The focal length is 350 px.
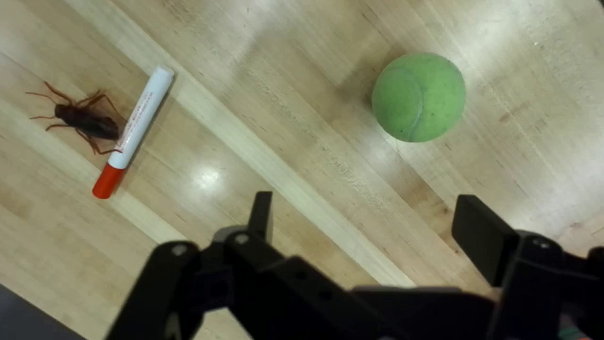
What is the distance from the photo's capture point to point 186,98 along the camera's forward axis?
0.959ft

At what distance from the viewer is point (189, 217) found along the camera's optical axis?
13.25 inches

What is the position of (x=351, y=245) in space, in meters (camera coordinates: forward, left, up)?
(0.342, -0.048, -0.075)

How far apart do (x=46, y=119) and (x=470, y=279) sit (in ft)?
1.403

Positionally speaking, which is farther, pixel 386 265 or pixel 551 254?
pixel 386 265

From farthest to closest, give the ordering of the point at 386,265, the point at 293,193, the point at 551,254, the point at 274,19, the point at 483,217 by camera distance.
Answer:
the point at 386,265 > the point at 293,193 > the point at 274,19 > the point at 483,217 > the point at 551,254

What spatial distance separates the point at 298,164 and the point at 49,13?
0.231 m

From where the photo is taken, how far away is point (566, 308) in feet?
0.367

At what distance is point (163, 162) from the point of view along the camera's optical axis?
1.035 ft

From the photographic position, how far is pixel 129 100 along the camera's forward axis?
0.295 meters

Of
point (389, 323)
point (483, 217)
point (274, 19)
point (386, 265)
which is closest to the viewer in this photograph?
point (389, 323)

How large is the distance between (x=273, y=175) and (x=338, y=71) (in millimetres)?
108

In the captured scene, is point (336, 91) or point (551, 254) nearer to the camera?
point (551, 254)

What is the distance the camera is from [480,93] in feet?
0.923

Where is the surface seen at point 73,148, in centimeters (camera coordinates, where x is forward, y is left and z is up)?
(31.4, 20.7, 2.0)

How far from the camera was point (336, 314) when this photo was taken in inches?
2.95

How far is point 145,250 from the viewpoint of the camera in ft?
1.161

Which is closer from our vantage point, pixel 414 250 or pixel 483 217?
pixel 483 217

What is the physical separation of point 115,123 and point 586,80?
1.263 ft

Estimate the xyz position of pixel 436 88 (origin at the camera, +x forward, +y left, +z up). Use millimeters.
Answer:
(224, -87, 53)

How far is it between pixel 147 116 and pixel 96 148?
0.063 meters

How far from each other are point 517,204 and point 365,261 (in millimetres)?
150

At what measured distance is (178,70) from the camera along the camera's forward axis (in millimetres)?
284
